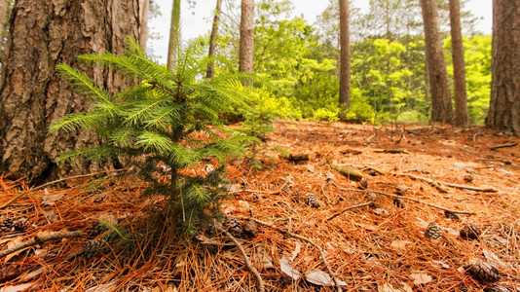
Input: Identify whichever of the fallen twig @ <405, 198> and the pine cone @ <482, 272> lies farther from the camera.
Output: The fallen twig
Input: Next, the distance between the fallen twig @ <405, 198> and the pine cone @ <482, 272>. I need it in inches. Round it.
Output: Around 8 inches
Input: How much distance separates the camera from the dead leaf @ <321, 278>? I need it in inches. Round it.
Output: Around 14 inches
